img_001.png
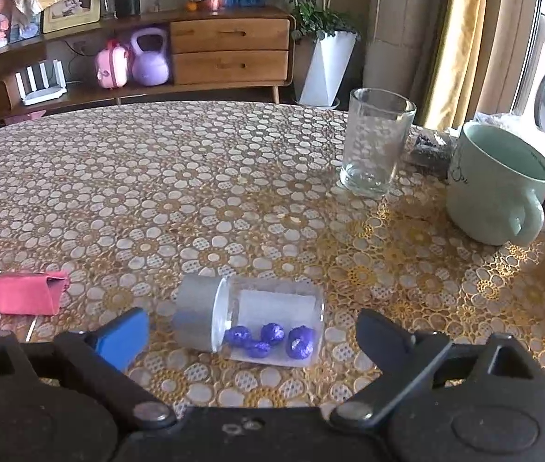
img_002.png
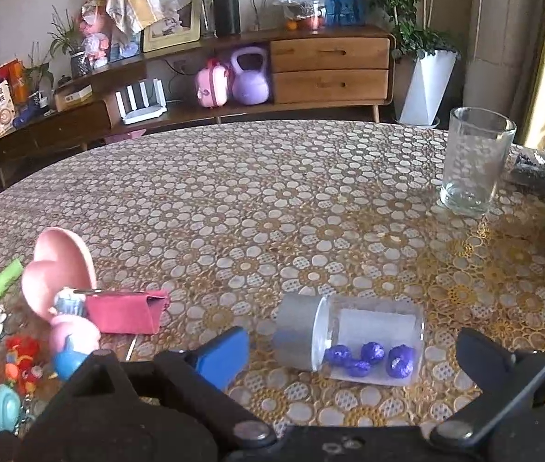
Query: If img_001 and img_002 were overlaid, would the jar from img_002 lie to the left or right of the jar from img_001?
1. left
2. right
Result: 2. right
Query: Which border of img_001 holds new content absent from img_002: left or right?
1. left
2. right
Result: 2. right
